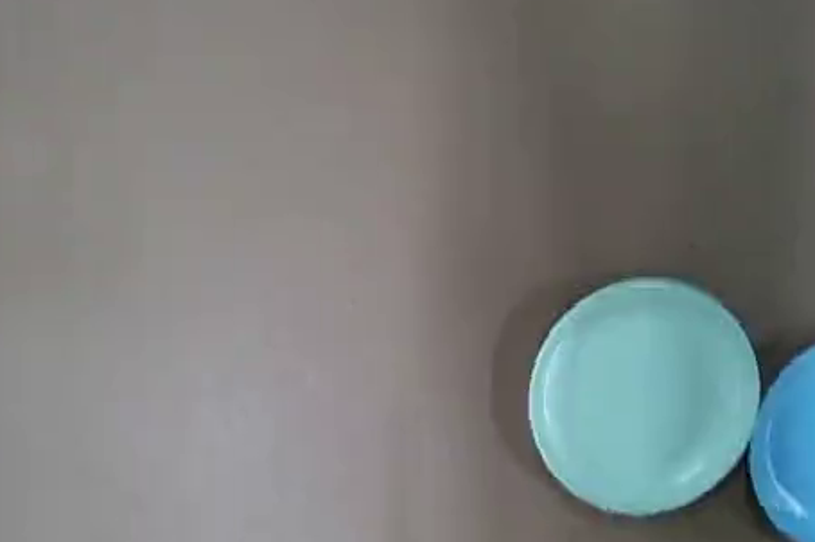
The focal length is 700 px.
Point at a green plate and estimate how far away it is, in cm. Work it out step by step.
Pixel: (647, 379)
Edge pixels: (644, 279), (644, 515)
Size in the image = 515 - 279 = 236 px
Actual size ≈ 20.3 cm
Distance from the camera = focal length · actual size / size in the image = 700 · 20.3 / 236 = 60.2 cm
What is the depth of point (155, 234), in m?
0.574
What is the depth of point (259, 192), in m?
0.573
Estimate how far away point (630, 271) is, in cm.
59.3
